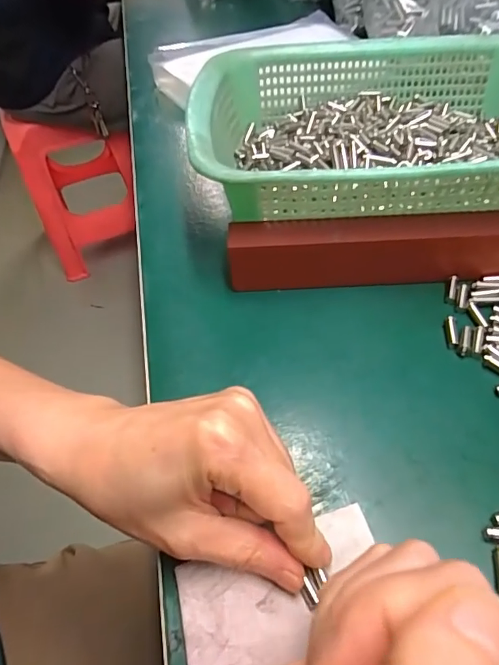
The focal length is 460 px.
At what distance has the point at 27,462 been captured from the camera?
20.4 cm

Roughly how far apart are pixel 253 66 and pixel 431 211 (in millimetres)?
225

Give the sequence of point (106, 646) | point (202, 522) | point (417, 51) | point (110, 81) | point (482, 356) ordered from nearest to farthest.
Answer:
1. point (202, 522)
2. point (482, 356)
3. point (106, 646)
4. point (417, 51)
5. point (110, 81)

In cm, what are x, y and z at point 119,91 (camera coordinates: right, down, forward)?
(-30.8, -58.4, 114.2)

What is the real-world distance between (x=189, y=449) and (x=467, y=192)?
0.755ft

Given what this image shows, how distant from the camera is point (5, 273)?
5.967 ft

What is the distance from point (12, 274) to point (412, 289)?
183.1cm

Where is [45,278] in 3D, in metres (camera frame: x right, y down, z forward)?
(-0.770, -0.205, 1.829)

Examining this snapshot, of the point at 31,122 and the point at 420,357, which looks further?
the point at 31,122

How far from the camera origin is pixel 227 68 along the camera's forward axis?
389 mm

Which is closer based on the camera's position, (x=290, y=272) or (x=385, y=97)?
(x=290, y=272)

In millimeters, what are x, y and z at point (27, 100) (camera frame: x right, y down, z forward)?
(-508, -538, 1111)

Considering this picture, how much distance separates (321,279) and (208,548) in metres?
0.18

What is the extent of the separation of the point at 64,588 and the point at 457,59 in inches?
21.78

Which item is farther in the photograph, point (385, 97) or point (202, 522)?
point (385, 97)

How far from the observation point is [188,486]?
0.17 meters

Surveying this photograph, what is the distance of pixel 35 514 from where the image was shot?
1.557ft

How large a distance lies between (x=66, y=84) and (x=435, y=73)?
3.107ft

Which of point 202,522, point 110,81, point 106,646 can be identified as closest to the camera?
point 202,522

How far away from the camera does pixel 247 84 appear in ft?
1.35

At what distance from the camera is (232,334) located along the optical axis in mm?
300

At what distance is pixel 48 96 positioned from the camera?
109.8 centimetres

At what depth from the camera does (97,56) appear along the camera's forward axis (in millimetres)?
1098
